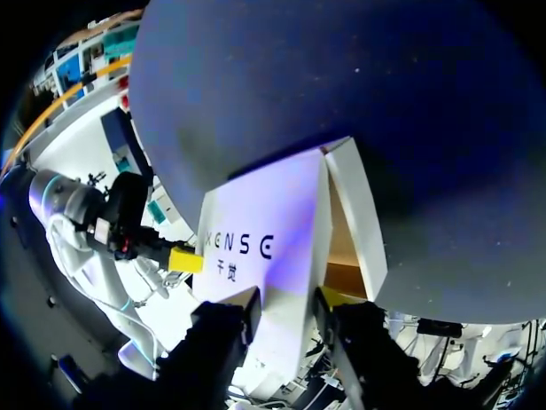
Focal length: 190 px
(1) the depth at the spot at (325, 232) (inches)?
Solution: Approx. 3.9 inches
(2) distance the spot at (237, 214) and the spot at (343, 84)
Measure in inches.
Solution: Approx. 5.0 inches
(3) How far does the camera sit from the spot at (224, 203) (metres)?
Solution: Approx. 0.180 metres
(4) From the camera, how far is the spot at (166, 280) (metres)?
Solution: Approx. 1.459 metres
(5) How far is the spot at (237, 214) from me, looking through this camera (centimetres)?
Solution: Approx. 15.2 centimetres
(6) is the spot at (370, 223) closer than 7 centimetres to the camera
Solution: No
